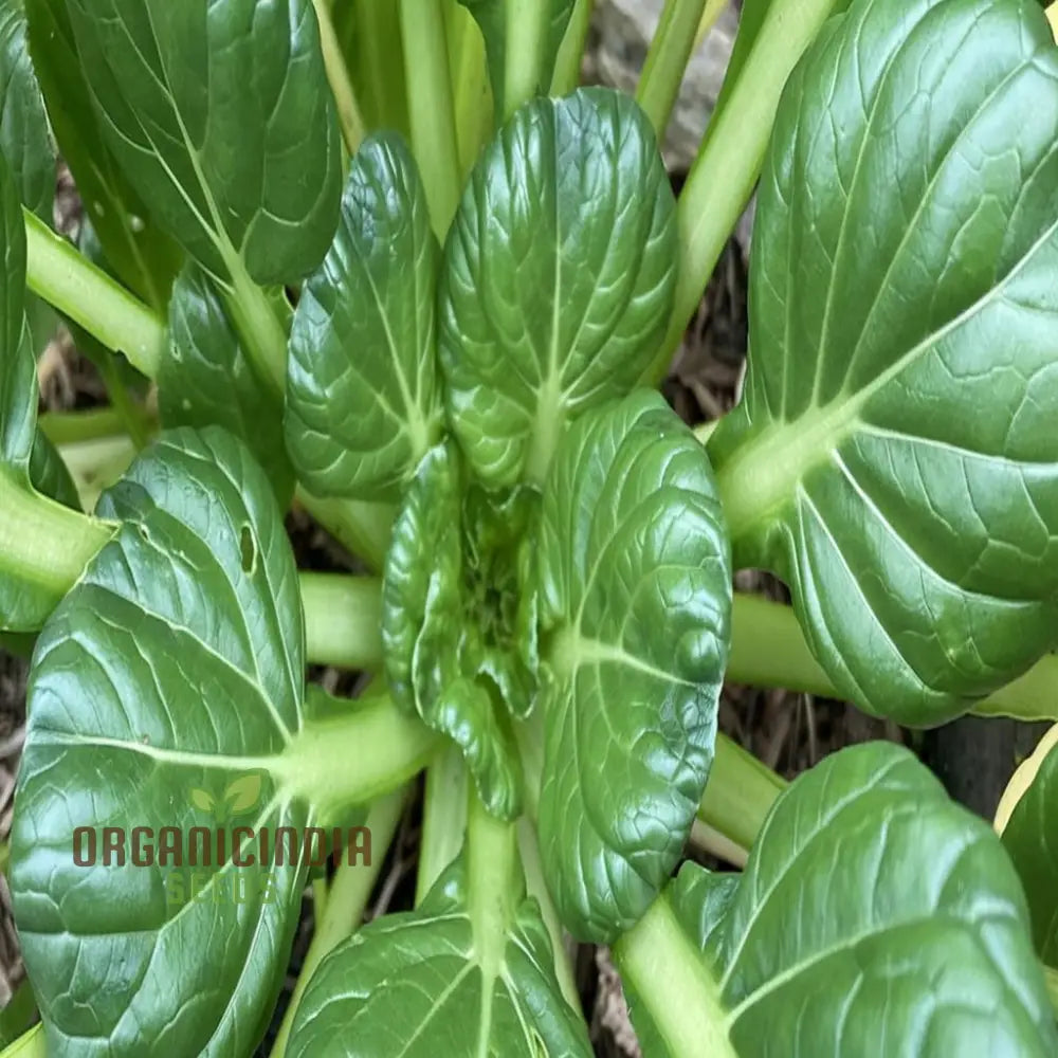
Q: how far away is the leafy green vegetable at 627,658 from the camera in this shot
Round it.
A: approx. 37 centimeters
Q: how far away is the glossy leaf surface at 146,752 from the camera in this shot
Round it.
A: approx. 35 centimeters
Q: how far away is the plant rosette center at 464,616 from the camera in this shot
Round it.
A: approx. 43 centimeters
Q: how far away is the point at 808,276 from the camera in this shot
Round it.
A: approx. 37 centimeters
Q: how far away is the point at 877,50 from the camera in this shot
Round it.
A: approx. 34 centimeters
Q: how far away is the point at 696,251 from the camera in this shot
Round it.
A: approx. 42 centimeters
